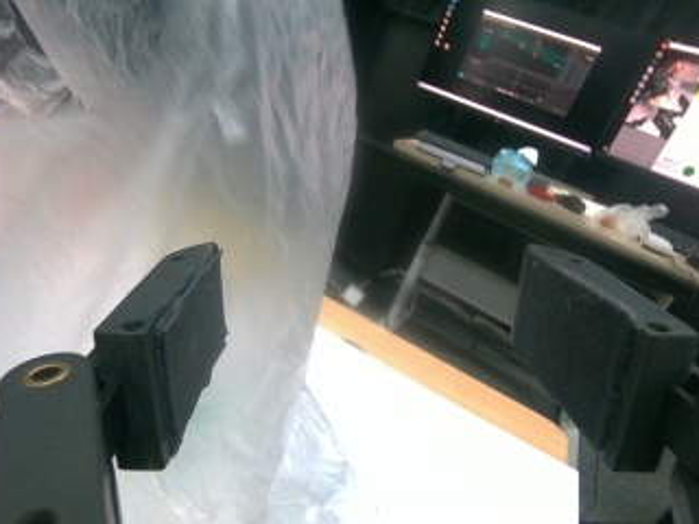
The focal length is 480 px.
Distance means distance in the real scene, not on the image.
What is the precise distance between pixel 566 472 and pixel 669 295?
0.812 meters

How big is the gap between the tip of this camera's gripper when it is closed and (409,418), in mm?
357

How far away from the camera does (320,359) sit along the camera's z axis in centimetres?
47.2

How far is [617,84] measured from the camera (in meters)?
1.386

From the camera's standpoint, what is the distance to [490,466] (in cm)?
41.7

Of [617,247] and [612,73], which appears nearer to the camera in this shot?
[617,247]

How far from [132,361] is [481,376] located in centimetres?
185.2

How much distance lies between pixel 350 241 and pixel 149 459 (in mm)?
1887

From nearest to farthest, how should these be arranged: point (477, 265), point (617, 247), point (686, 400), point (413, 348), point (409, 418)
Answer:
point (686, 400) → point (409, 418) → point (413, 348) → point (617, 247) → point (477, 265)

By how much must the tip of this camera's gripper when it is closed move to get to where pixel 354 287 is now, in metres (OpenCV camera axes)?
(0.016, 0.095, 1.818)

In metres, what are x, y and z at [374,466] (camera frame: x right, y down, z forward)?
(0.020, 0.161, 0.374)

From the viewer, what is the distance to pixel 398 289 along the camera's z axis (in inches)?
72.05

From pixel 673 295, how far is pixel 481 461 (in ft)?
2.838

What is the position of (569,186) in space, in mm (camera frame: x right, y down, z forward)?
(672, -231, 1478)

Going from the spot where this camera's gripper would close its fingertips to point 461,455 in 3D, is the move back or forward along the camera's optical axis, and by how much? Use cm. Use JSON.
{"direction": "forward", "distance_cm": 30.6}

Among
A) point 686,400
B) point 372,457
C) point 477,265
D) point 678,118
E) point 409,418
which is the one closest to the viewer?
point 686,400

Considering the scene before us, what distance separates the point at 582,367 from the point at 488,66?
5.281 ft

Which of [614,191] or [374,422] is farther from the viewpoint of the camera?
[614,191]

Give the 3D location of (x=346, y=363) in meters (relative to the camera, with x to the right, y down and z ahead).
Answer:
(-0.004, 0.102, 0.478)

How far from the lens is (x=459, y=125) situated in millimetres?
1647

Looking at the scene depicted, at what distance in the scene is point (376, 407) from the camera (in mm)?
437

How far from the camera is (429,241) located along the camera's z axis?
172.0 centimetres

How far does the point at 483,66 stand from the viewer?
151.4cm

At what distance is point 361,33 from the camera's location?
1988 mm

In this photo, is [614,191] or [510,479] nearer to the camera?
[510,479]

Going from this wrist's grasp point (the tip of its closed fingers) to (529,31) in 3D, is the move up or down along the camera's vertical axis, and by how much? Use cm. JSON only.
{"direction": "up", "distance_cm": 70.2}

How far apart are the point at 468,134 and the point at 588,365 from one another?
165.5cm
